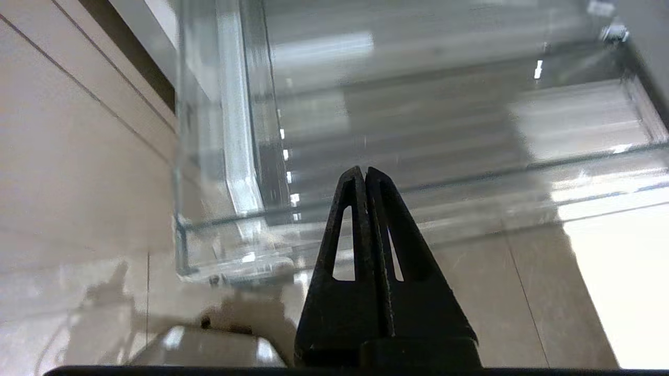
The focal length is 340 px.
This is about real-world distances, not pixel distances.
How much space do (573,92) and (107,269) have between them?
54.04 inches

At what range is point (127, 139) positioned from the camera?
1.488ft

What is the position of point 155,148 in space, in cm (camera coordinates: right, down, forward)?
(-25.9, -5.7, 48.6)

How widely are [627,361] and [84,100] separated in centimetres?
139.6

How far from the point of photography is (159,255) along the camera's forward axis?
1.162 m

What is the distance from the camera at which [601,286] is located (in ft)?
3.423

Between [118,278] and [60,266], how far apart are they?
0.224m

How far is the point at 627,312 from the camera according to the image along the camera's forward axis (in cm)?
101.4

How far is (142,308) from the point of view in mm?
1112

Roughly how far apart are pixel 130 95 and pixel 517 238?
3.746 feet

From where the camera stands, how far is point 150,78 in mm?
375

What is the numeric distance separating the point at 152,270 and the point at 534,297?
1.258m

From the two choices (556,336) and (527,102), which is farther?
(556,336)

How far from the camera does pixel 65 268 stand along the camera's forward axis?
116.8 cm

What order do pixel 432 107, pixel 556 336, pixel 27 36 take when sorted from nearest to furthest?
pixel 27 36, pixel 432 107, pixel 556 336

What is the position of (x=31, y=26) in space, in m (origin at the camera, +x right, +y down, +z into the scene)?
(-0.255, -0.135, 0.283)

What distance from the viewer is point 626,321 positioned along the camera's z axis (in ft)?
3.302

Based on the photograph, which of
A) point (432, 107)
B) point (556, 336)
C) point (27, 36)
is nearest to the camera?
point (27, 36)

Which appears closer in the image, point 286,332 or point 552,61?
point 552,61

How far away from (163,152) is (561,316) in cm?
117.3

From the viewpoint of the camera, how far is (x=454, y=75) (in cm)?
40.6

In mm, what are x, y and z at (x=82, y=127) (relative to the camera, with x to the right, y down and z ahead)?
(-311, -73, 413)

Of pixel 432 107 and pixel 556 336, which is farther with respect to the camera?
pixel 556 336
